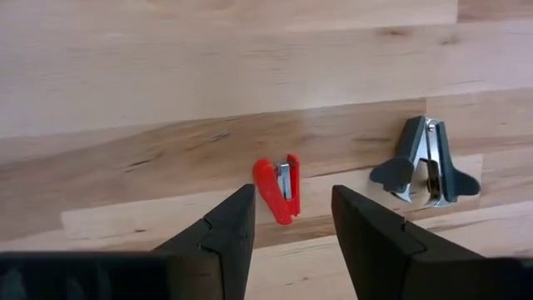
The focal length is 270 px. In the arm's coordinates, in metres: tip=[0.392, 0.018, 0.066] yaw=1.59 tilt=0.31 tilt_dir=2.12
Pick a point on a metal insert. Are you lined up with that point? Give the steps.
Metal insert: at (284, 176)
Going straight down, the gripper lands at: (263, 169)
Offset right in the picture ≈ 0.013 m
Offset up in the picture ≈ -0.004 m
Picture right, in the arm's axes = (cos(yaw), sin(yaw)) = (cos(1.59), sin(1.59)) = (-0.019, 1.000)
Picture up, in the arm's axes = (-sin(yaw), cos(yaw)) = (-1.000, -0.019)
Move = offset right × picture right + offset up × picture up = 0.013 × (-0.019, 1.000) + (-0.004) × (-1.000, -0.019) = (0.004, 0.013) m
Goal = tip + move = (0.392, 0.018) + (0.004, 0.013) = (0.396, 0.031) m
Length of the move = √(0.004² + 0.013²) = 0.014 m
Lined up (within 0.02 m)? 0.014 < 0.02, so yes
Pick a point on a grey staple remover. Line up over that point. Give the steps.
Grey staple remover: at (409, 146)
Going straight down, the gripper lands at: (263, 169)
Offset right in the picture ≈ 0.088 m
Offset up in the picture ≈ 0.012 m
Picture right, in the arm's axes = (cos(yaw), sin(yaw)) = (cos(1.59), sin(1.59)) = (-0.019, 1.000)
Picture up, in the arm's axes = (-sin(yaw), cos(yaw)) = (-1.000, -0.019)
Move = offset right × picture right + offset up × picture up = 0.088 × (-0.019, 1.000) + 0.012 × (-1.000, -0.019) = (-0.014, 0.088) m
Goal = tip + move = (0.392, 0.018) + (-0.014, 0.088) = (0.378, 0.106) m
Length of the move = √((-0.014)² + 0.088²) = 0.089 m
Already lined up (within 0.02 m)? 0.089 ≥ 0.02, so no
